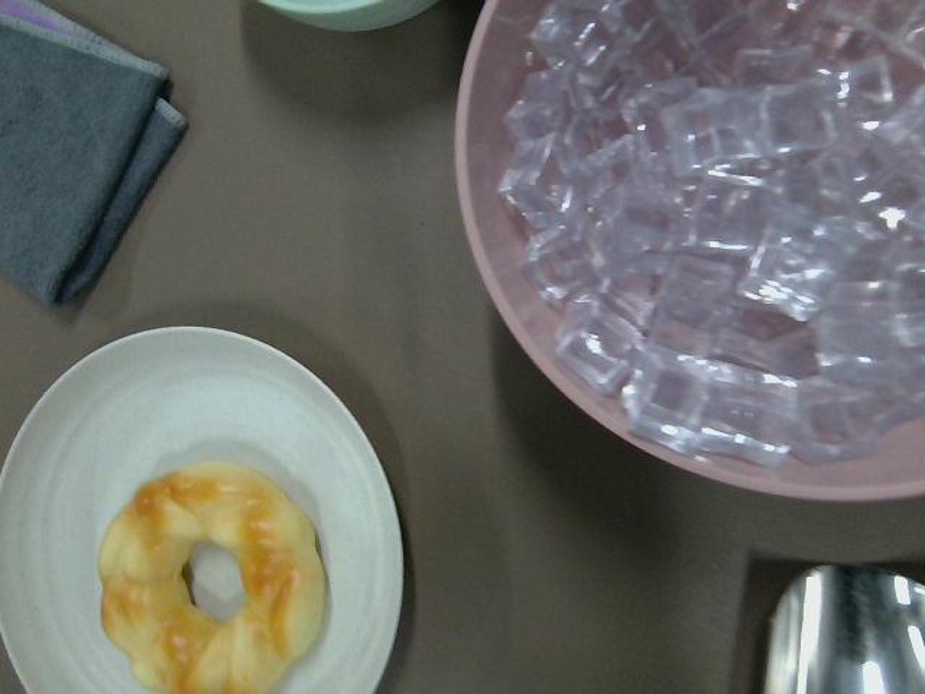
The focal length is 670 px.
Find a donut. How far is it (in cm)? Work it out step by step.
Pixel: (184, 651)
Opposite edges: (100, 577), (324, 577)
Size in pixels = 324 - 100 = 224 px
True size ~ 10.3 cm
Depth = focal length * true size / size in pixels = 670 * 10.3 / 224 = 30.8 cm
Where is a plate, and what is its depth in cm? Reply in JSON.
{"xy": [165, 398], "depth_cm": 32.1}
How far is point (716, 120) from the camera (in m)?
0.231
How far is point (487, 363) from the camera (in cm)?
28.8
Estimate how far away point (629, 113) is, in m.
0.238
